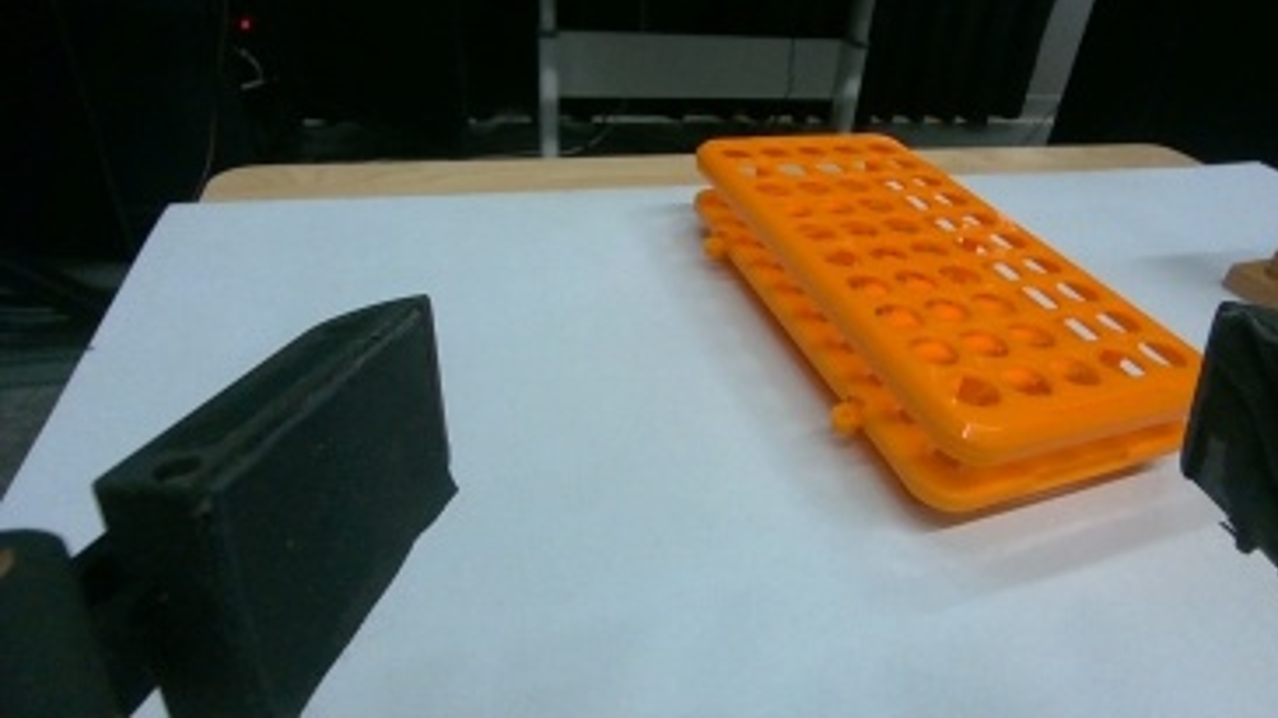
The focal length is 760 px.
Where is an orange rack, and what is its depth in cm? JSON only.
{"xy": [1006, 376], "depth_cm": 25.9}
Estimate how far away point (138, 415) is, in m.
0.260
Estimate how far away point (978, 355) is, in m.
0.266
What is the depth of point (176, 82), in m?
1.196
